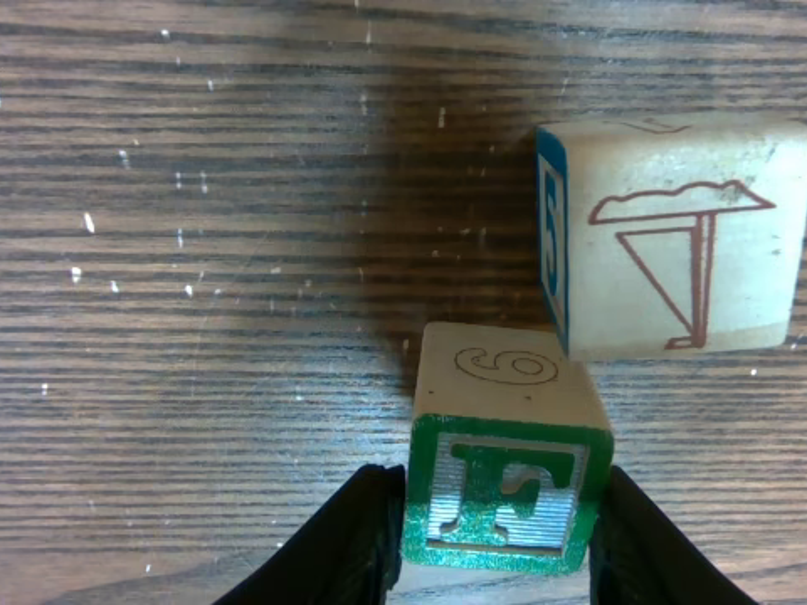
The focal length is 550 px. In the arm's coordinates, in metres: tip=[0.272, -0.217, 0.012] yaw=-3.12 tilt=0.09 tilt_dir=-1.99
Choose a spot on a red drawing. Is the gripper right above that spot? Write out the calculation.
Red drawing: at (619, 209)
Going straight down, the gripper lands at: (471, 496)
Gap right in the picture ≈ 0.018 m
Gap up in the picture ≈ 0.053 m
Picture right, in the arm's axes = (cos(yaw), sin(yaw)) = (cos(-3.12), sin(-3.12)) = (-1.000, -0.022)
Picture up, in the arm's axes = (-sin(yaw), cos(yaw)) = (0.022, -1.000)
Move = gap right × picture right + gap up × picture up = 0.018 × (-1.000, -0.022) + 0.053 × (0.022, -1.000) = (-0.017, -0.053) m
Goal = tip + move = (0.272, -0.217) + (-0.017, -0.053) = (0.255, -0.270) m
Distance to move = √((-0.017)² + (-0.053)²) = 0.056 m
Lined up (within 0.02 m)? 0.056 ≥ 0.02, so no
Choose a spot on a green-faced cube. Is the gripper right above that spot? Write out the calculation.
Green-faced cube: at (511, 452)
Going straight down, the gripper lands at: (471, 496)
Gap right in the picture ≈ 0.006 m
Gap up in the picture ≈ 0.017 m
Picture right, in the arm's axes = (cos(yaw), sin(yaw)) = (cos(-3.12), sin(-3.12)) = (-1.000, -0.022)
Picture up, in the arm's axes = (-sin(yaw), cos(yaw)) = (0.022, -1.000)
Move = gap right × picture right + gap up × picture up = 0.006 × (-1.000, -0.022) + 0.017 × (0.022, -1.000) = (-0.006, -0.017) m
Goal = tip + move = (0.272, -0.217) + (-0.006, -0.017) = (0.266, -0.234) m
Distance to move = √((-0.006)² + (-0.017)²) = 0.018 m
Lined up (within 0.02 m)? 0.018 < 0.02, so yes
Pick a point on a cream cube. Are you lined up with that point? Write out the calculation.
Cream cube: at (675, 192)
Going straight down, the gripper lands at: (471, 496)
Gap right in the picture ≈ 0.024 m
Gap up in the picture ≈ 0.055 m
Picture right, in the arm's axes = (cos(yaw), sin(yaw)) = (cos(-3.12), sin(-3.12)) = (-1.000, -0.022)
Picture up, in the arm's axes = (-sin(yaw), cos(yaw)) = (0.022, -1.000)
Move = gap right × picture right + gap up × picture up = 0.024 × (-1.000, -0.022) + 0.055 × (0.022, -1.000) = (-0.023, -0.056) m
Goal = tip + move = (0.272, -0.217) + (-0.023, -0.056) = (0.249, -0.273) m
Distance to move = √((-0.023)² + (-0.056)²) = 0.061 m
Lined up (within 0.02 m)? 0.061 ≥ 0.02, so no
